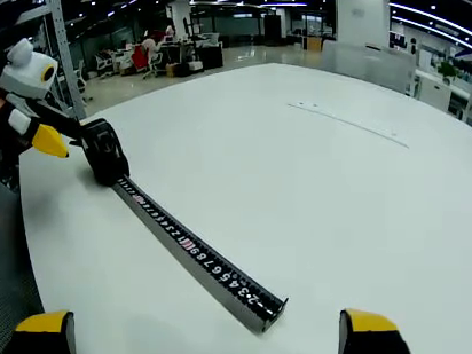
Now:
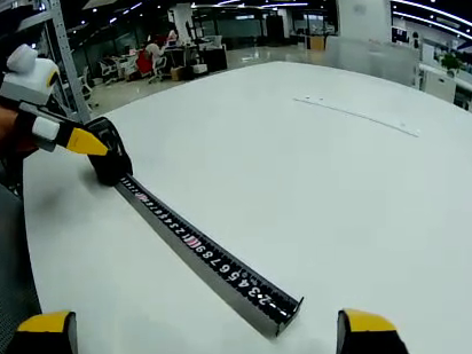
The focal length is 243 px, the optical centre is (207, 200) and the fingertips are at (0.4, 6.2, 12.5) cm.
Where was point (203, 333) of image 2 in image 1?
[197, 330]
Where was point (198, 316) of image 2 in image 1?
[192, 314]
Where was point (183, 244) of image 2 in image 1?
[179, 246]
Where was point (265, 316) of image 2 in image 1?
[253, 314]
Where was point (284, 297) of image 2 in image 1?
[270, 298]
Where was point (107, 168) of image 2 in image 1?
[104, 169]
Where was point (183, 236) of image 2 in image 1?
[179, 238]
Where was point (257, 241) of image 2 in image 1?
[247, 244]
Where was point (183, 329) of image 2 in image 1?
[179, 326]
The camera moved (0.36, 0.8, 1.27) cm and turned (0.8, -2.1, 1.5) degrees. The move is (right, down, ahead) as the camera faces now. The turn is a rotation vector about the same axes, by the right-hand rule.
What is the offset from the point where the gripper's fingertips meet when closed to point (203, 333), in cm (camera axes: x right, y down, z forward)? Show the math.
Same point in image 1: (197, 330)
Lens distortion: too large to triangulate
Depth ~ 14.8 cm
Right of the camera ~ -0.3 cm
Down from the camera ~ 9.1 cm
From the fingertips = (right, down, depth) - fingertips = (-0.3, 9.1, 14.8) - (0.4, 6.2, 12.5) = (-0.7, 2.9, 2.3) cm
If I closed now, would that point be between the fingertips? no
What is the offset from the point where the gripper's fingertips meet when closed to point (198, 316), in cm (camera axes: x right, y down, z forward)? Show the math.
Same point in image 1: (192, 314)
Lens distortion: too large to triangulate
Depth ~ 15.9 cm
Right of the camera ~ -0.7 cm
Down from the camera ~ 8.3 cm
From the fingertips = (right, down, depth) - fingertips = (-0.7, 8.3, 15.9) - (0.4, 6.2, 12.5) = (-1.1, 2.1, 3.4) cm
If I closed now, would that point be between the fingertips? no
